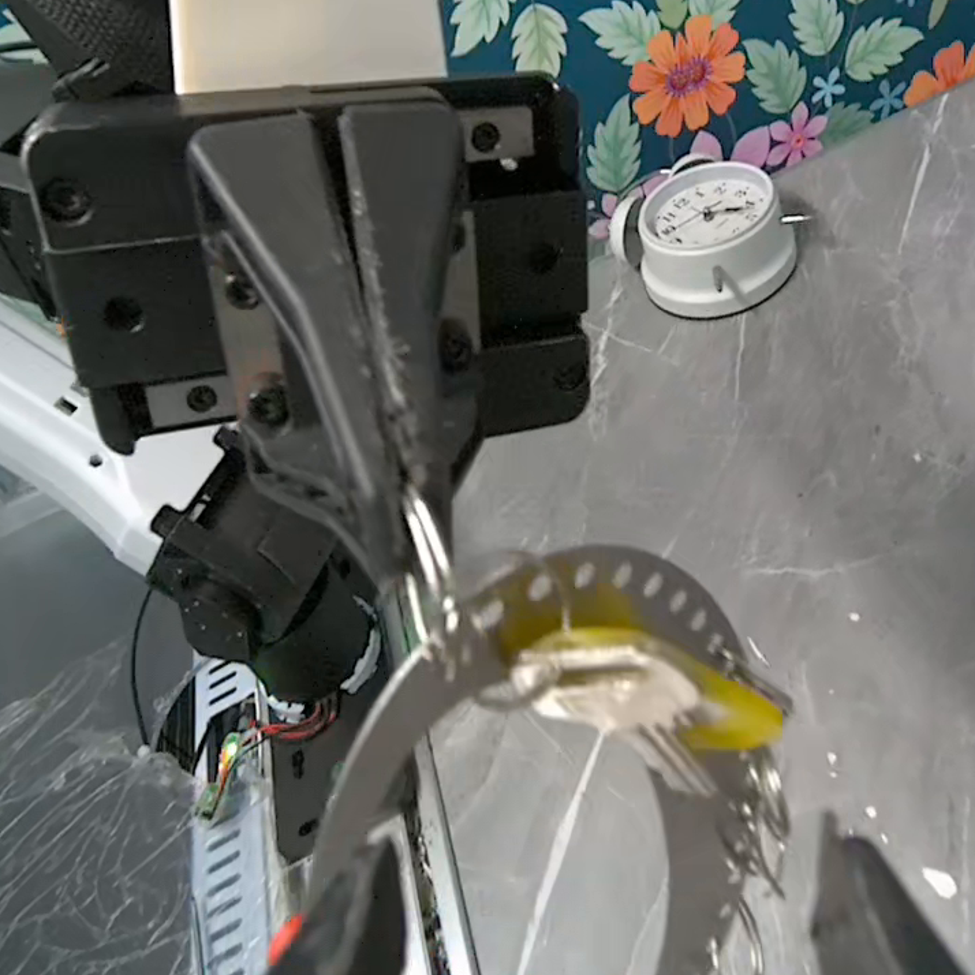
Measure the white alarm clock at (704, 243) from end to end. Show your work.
Real span ≈ 11.2 cm
Opposite edges: (643, 285), (777, 193)
Apparent span = sqrt((777 - 643)^2 + (285 - 193)^2) = 163 px
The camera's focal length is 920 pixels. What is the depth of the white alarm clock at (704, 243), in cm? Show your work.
Depth = focal length * real span / apparent span = 920 * 11.2 / 163 = 63.2 cm
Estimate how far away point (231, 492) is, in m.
0.42
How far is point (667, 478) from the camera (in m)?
0.56
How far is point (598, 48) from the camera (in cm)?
74.0
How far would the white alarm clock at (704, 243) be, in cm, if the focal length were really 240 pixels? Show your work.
Depth = focal length * real span / apparent span = 240 * 11.2 / 163 = 16.5 cm
